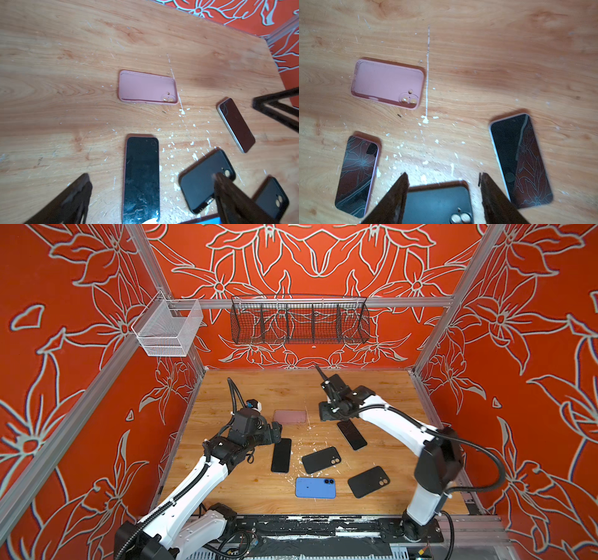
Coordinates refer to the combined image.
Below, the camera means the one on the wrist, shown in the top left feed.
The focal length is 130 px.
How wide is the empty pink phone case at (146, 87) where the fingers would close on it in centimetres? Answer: Approximately 7.7 cm.
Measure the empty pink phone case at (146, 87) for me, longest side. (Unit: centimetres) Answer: Approximately 15.5 cm.
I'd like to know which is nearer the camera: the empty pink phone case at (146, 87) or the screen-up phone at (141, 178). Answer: The screen-up phone.
